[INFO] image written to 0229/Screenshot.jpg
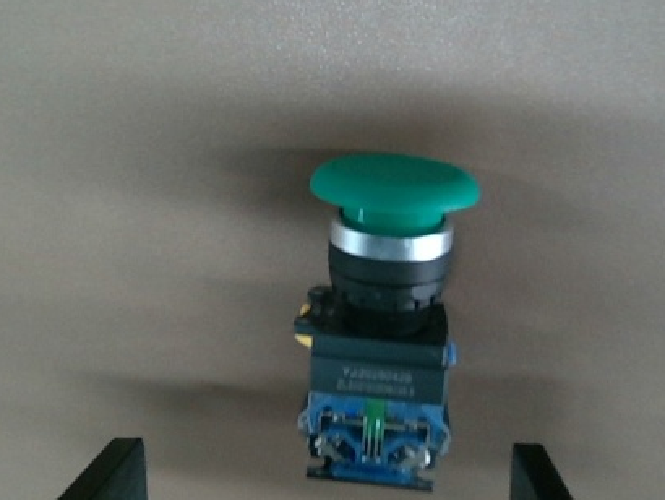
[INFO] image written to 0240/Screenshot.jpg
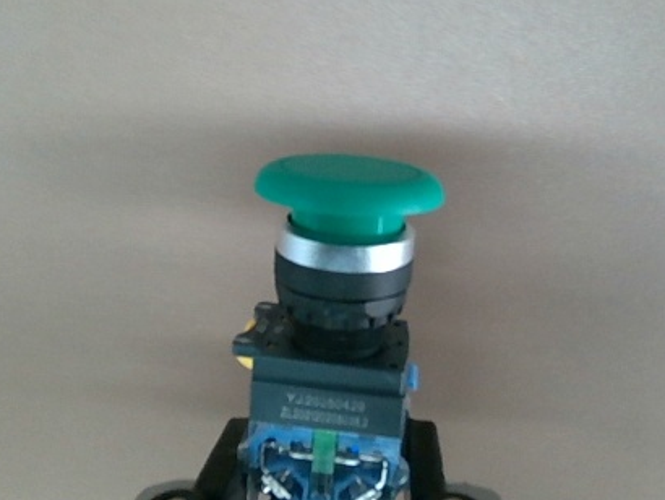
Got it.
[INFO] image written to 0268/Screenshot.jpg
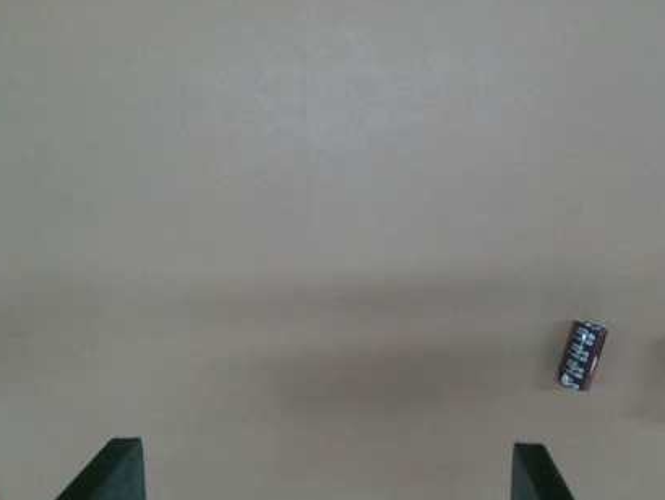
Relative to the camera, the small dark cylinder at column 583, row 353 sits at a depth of 58.3 cm.
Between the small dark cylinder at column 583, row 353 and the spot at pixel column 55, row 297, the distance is 50.9 cm.
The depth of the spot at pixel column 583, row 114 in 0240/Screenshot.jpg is 21.2 cm.
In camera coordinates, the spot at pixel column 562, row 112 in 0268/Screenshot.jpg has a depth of 57.6 cm.
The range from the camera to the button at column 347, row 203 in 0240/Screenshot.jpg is 12.0 cm.
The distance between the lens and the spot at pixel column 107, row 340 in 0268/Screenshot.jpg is 62.8 cm.
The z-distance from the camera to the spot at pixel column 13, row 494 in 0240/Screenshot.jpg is 27.6 cm.
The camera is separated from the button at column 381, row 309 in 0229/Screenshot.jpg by 14.2 cm.
